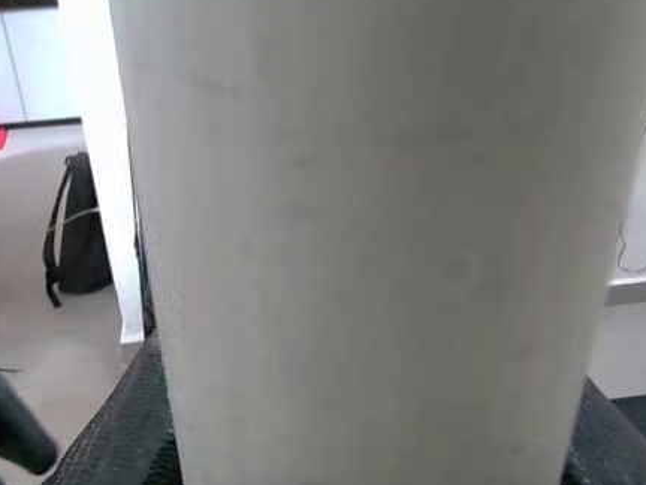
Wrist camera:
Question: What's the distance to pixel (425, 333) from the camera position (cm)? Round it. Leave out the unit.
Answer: 5

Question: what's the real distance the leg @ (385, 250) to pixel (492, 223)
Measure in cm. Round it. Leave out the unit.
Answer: 1

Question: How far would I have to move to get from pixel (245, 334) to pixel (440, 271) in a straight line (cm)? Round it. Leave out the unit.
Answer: 2

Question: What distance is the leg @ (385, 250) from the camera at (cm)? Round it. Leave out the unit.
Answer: 5

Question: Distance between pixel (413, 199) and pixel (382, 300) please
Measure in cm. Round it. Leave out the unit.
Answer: 1

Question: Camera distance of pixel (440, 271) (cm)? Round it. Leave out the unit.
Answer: 5

